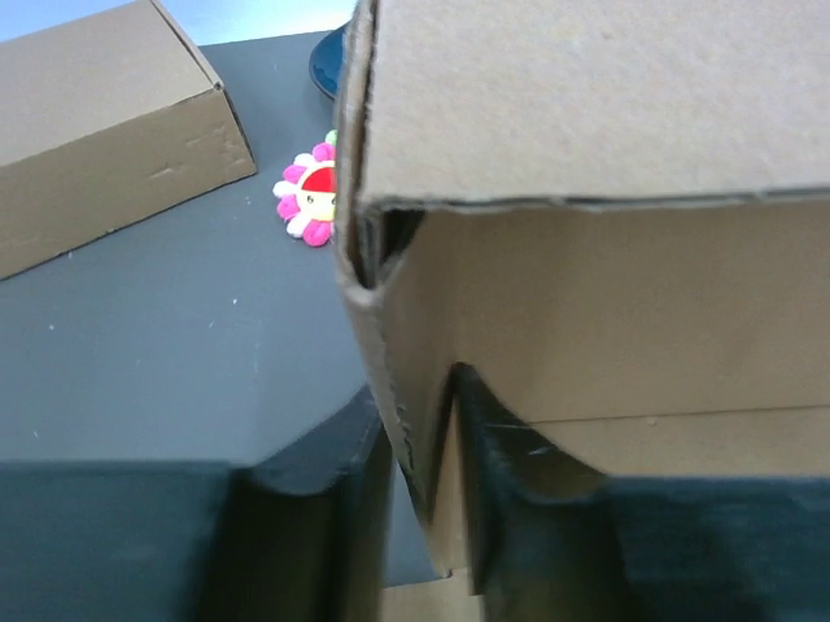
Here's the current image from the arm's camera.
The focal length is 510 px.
Q: To move the cardboard located at x=627, y=279 toward the middle of the image, do I slide it left or right?
A: Left
Q: Poking the box located at x=119, y=128 so it moves toward the image's vertical centre line: left or right side?
A: Left
